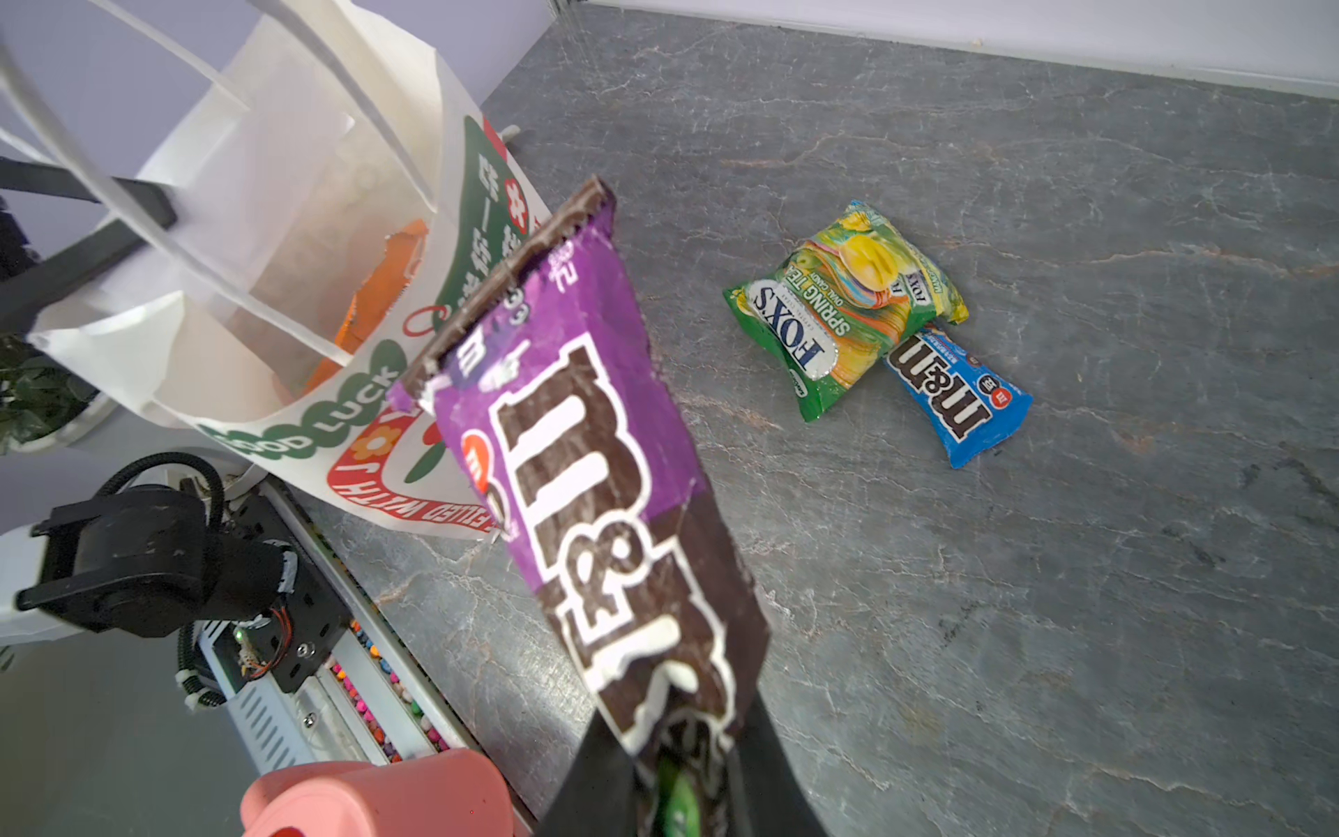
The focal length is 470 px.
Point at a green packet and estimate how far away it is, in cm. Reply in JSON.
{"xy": [858, 289], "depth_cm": 34.0}
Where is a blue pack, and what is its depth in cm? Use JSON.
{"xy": [973, 405], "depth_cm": 30.8}
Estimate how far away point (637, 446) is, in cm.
7.3
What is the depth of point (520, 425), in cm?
7.6
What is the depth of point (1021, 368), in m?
0.332
